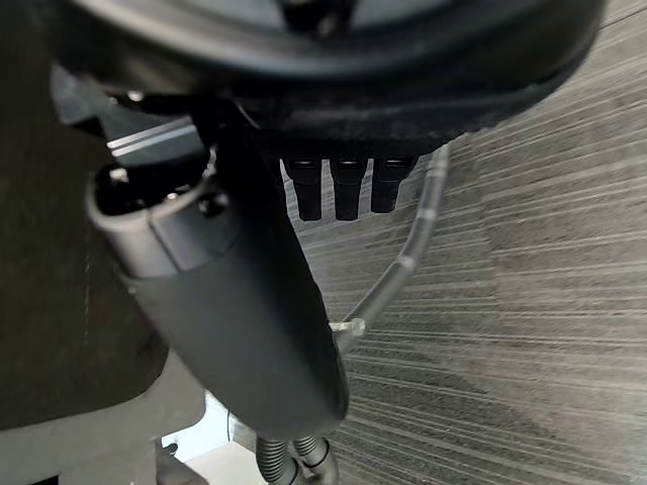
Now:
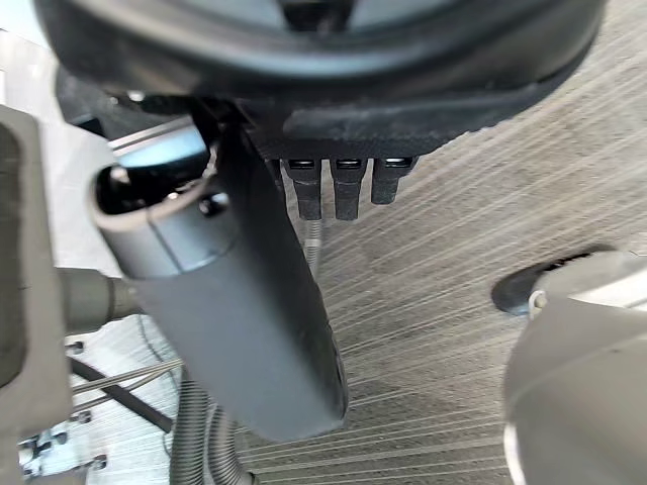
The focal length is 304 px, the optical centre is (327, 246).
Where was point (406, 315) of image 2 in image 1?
[521, 323]
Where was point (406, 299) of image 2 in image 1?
[527, 306]
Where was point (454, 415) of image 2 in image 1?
[544, 442]
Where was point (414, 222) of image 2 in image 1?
[571, 219]
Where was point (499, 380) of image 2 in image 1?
[618, 429]
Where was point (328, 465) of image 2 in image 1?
[382, 429]
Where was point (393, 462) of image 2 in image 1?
[455, 456]
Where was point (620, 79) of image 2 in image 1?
out of view
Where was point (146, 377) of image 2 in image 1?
hidden
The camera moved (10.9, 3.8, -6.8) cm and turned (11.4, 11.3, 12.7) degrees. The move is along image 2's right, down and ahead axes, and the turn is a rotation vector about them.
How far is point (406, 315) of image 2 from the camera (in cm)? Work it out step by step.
Match in image 1: (521, 323)
Lens distortion: small
Without the rotation = (521, 323) rotated by (-11.4, -11.3, -12.7) degrees = (471, 342)
Shift in x = 471 - 406 = 65 px
Pixels from centre = 471 - 327 = 144 px
Depth = (focal length · move right - pixels from centre · move ahead) / shift = (304 · 10.9 - 144 · (-6.8)) / 65 = (3313.6 - (-979.2)) / 65 = 4292.8 / 65 = 66.0 cm
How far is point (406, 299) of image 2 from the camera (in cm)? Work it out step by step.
Match in image 1: (527, 306)
Lens distortion: small
Without the rotation = (527, 306) rotated by (-11.4, -11.3, -12.7) degrees = (471, 324)
Shift in x = 471 - 406 = 65 px
Pixels from centre = 471 - 327 = 144 px
Depth = (focal length · move right - pixels from centre · move ahead) / shift = (304 · 10.9 - 144 · (-6.8)) / 65 = (3313.6 - (-979.2)) / 65 = 4292.8 / 65 = 66.0 cm
